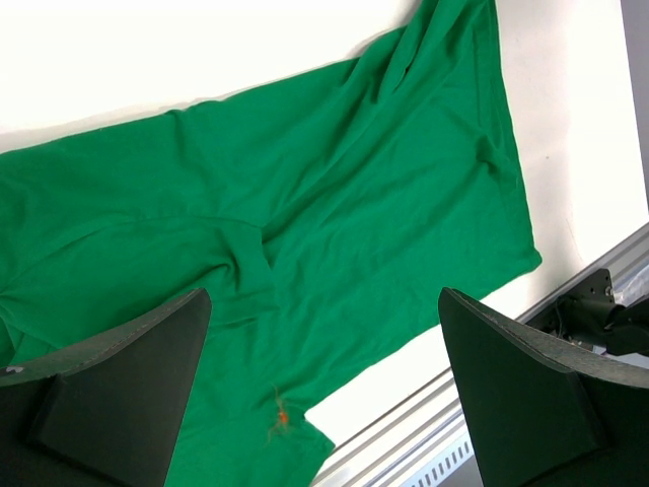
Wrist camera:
Prompt: what's the real distance the point at column 282, row 28 to the point at column 503, row 395
In cm, please.
Response: 35.1 centimetres

Prompt: Depth to the point at column 348, row 282, please. In cm, please.
Response: 40.1 centimetres

Prompt: depth of the point at column 148, row 303
In cm, please.
Response: 31.6 centimetres

Prompt: how far is it the point at column 348, row 282 to the point at column 52, row 72
In cm, please.
Response: 29.5 centimetres

Prompt: Can you tell me which is farther away, the point at column 343, row 49 or the point at column 571, row 248?
Response: the point at column 571, row 248

Prompt: Depth of the point at column 52, row 72 minus depth of the point at column 503, row 395? In cm, please.
Response: 18.3 centimetres

Prompt: Give the depth of the point at column 282, row 28 relative to the camera. In cm, please.
Response: 34.8 centimetres

Prompt: Distance between the point at column 571, row 248 and the point at column 148, row 303 please
In cm, please.
Response: 55.7 centimetres

